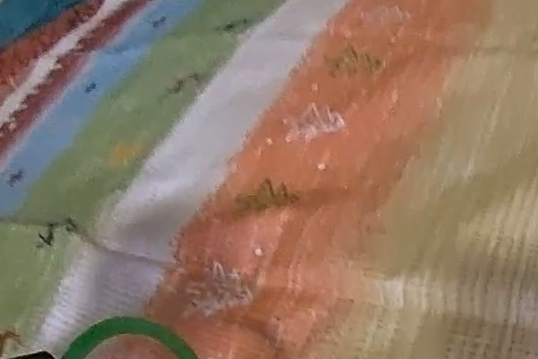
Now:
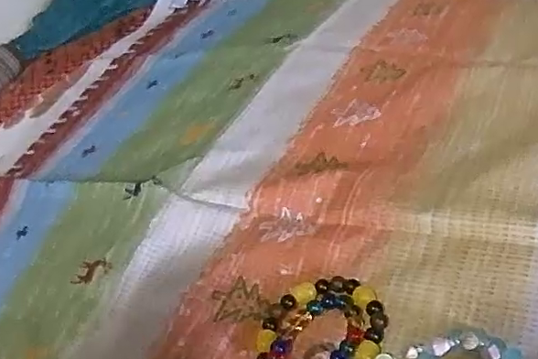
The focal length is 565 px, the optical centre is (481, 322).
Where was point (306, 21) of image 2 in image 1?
[267, 1]
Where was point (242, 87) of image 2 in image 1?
[182, 90]
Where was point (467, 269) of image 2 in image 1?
out of view
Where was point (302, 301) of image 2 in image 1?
out of view
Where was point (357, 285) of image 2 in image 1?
out of view
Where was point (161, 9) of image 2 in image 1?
out of view
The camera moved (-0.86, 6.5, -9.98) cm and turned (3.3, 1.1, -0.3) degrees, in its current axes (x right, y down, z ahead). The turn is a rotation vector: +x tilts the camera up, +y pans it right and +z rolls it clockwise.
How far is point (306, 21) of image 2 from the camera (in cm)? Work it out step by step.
In image 1: (267, 1)
Lens distortion: too large to triangulate
Depth by eye: about 54.6 cm
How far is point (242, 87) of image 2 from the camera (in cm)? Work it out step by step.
In image 1: (182, 90)
Lens distortion: too large to triangulate
Depth by eye: about 47.2 cm
